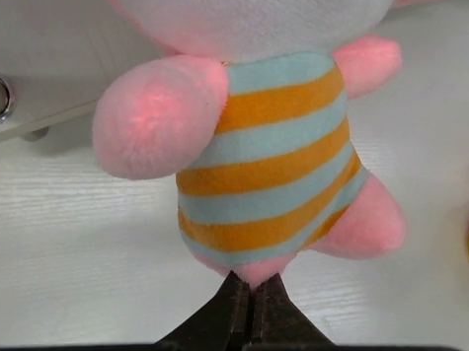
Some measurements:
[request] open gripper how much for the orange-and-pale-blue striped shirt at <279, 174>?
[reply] about 62 mm
